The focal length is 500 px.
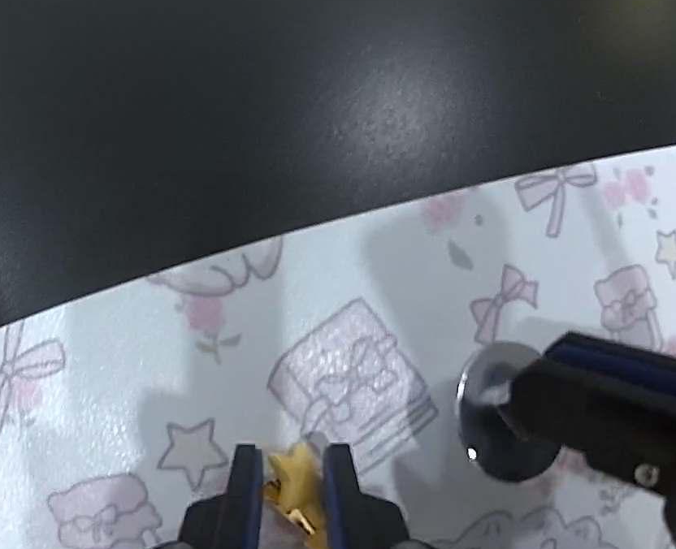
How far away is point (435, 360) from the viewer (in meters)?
0.14

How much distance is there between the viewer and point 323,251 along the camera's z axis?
142mm

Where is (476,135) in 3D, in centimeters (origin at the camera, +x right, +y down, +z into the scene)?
(4.7, -4.8, 16.0)

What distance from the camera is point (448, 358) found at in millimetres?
145

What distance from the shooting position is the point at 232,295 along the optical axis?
13.5 cm

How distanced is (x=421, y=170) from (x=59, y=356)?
0.12 meters

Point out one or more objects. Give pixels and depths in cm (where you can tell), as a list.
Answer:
- metal knob [497, 414]
- white patterned mat [87, 410]: 12.1 cm
- small yellow star-shaped clip [296, 498]: 11.6 cm

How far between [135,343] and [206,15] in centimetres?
11.0

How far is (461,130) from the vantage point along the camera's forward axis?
16.0cm

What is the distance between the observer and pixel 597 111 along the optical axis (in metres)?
0.18

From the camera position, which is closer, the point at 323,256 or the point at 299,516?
the point at 299,516

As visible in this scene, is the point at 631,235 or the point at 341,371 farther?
the point at 631,235

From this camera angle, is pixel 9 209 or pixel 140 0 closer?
pixel 9 209

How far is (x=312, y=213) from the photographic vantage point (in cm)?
14.4

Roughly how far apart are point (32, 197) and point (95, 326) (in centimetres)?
4.5

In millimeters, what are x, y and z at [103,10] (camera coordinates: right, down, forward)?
(-78, -95, 143)

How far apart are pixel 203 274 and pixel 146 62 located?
73mm

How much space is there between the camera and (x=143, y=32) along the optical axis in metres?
0.14
